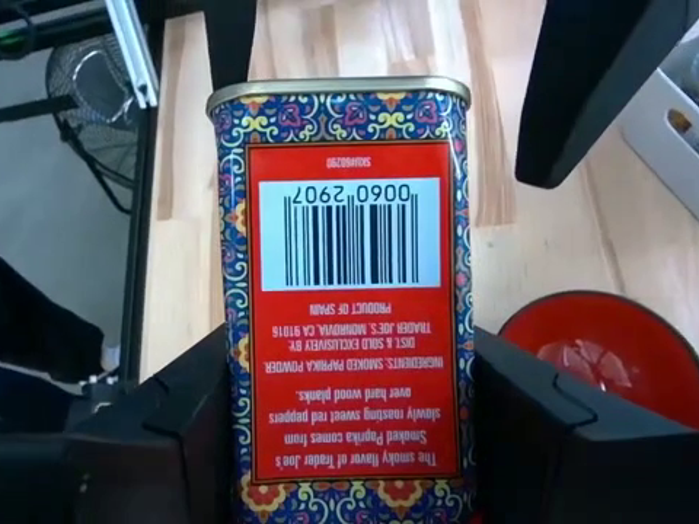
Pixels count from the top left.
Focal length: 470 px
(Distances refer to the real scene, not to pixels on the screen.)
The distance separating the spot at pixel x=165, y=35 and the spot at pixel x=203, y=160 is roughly 16 cm.
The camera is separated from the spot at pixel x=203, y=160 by 43 cm.
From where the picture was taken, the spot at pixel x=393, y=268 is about 8 cm away.
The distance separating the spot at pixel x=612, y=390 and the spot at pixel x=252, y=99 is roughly 29 cm.
